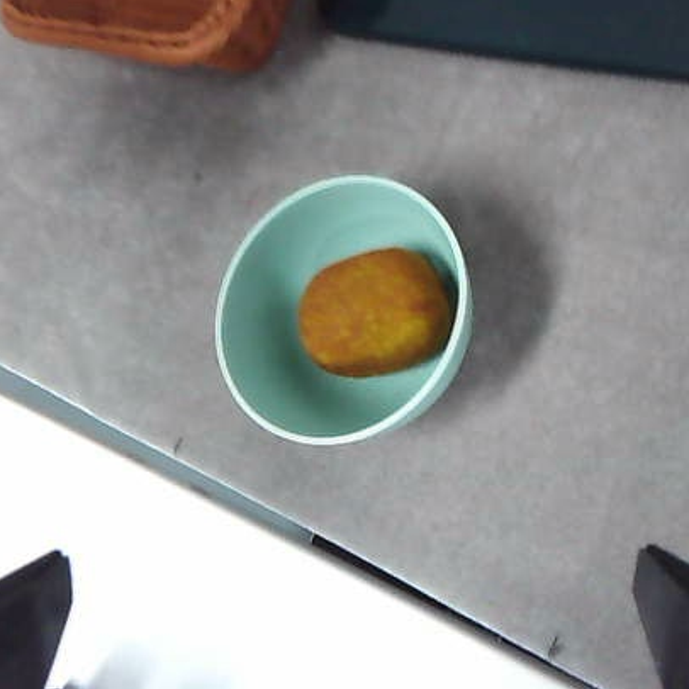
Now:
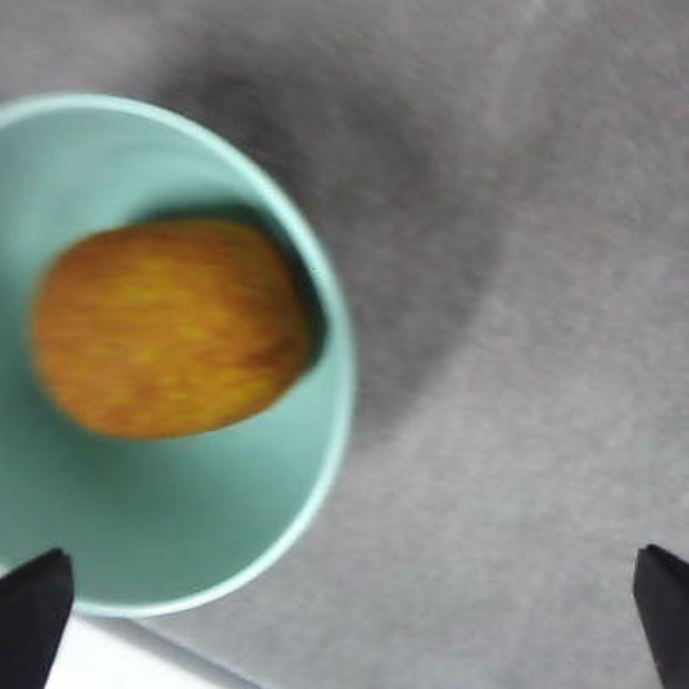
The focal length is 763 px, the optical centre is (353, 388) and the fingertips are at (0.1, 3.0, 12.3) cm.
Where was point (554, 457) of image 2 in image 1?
[612, 391]
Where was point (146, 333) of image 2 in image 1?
[361, 292]
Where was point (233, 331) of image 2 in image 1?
[406, 289]
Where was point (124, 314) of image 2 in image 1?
[350, 284]
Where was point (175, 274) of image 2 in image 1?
[379, 262]
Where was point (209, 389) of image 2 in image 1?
[391, 321]
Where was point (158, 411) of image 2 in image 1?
[362, 339]
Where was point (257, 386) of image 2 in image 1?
[418, 322]
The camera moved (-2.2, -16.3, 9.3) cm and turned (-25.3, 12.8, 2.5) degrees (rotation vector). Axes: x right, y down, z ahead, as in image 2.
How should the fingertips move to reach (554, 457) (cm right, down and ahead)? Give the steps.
Match in image 1: (612, 391)
Lens distortion: small
Without the rotation = (612, 391) rotated by (25.3, -12.8, -2.5) degrees = (439, 30)
Shift in y = 30 - 457 = -427 px
Pixels from centre = 30 - 388 = -358 px
Depth = (focal length × move down - pixels from centre × move ahead) / shift = (763 × (-16.3) - (-358) × 9.3) / (-427) = (-12436.9 - (-3329.4)) / (-427) = -9107.5 / (-427) = 21.3 cm
Right of the camera = (x - centre x) × depth / focal length = (554 - 353) × 21.3 / 763 = 5.6 cm
Down from the camera = (y - centre y) × depth / focal length = (457 - 388) × 21.3 / 763 = 1.9 cm
From the fingertips = (right, down, depth) - fingertips = (5.6, 1.9, 21.3) - (0.1, 3.0, 12.3) = (5.5, -1.1, 9.0) cm
Between the fingers? no
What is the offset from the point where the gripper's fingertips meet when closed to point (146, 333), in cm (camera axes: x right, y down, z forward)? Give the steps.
Match in image 1: (361, 292)
Lens distortion: small
Without the rotation = (361, 292) rotated by (25.3, -12.8, -2.5) degrees = (157, -103)
Shift in y = -103 - 333 = -436 px
Pixels from centre = -103 - 388 = -491 px
Depth = (focal length × move down - pixels from centre × move ahead) / shift = (763 × (-16.3) - (-491) × 9.3) / (-436) = (-12436.9 - (-4566.3)) / (-436) = -7870.6 / (-436) = 18.1 cm
Right of the camera = (x - centre x) × depth / focal length = (146 - 353) × 18.1 / 763 = -4.9 cm
Down from the camera = (y - centre y) × depth / focal length = (333 - 388) × 18.1 / 763 = -1.3 cm
From the fingertips = (right, down, depth) - fingertips = (-4.9, -1.3, 18.1) - (0.1, 3.0, 12.3) = (-5.0, -4.3, 5.8) cm
Between the fingers? no
